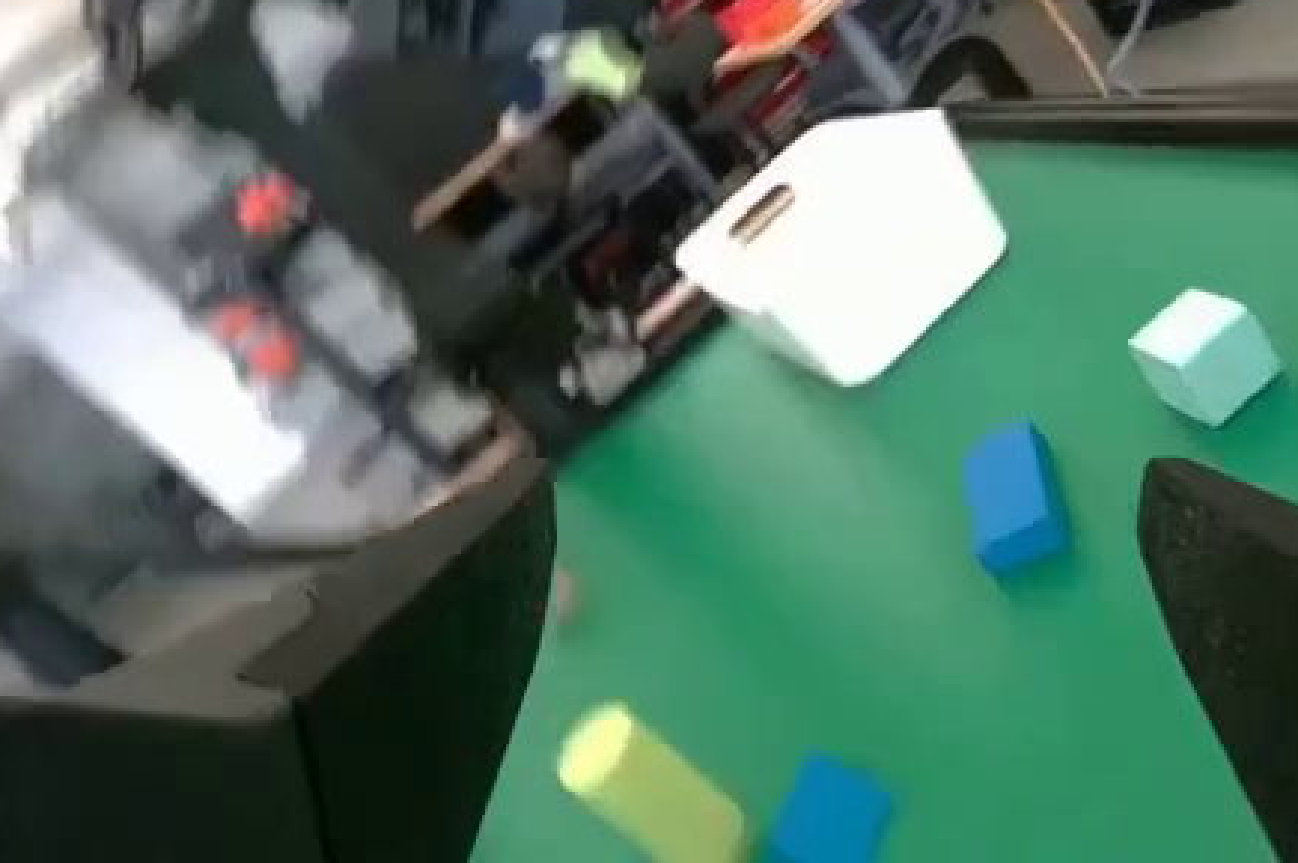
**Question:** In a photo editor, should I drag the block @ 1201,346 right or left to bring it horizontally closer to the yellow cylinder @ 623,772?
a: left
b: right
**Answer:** a: left

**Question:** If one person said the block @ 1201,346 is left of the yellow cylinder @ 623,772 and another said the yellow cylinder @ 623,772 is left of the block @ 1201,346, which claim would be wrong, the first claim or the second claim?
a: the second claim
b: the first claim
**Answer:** b: the first claim

